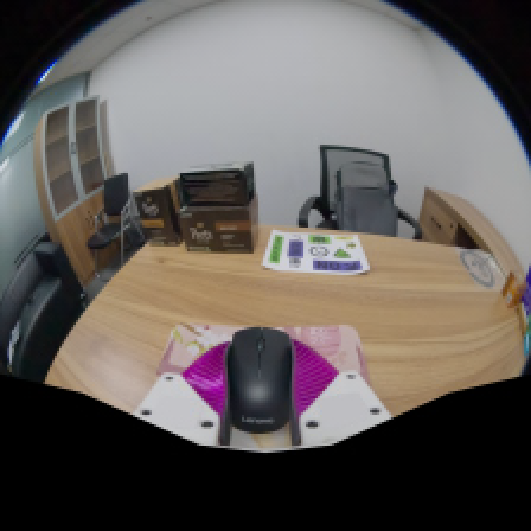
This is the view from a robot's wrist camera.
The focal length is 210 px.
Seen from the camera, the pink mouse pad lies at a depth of 9.5 inches.
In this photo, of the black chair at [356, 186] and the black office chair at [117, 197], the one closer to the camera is the black chair.
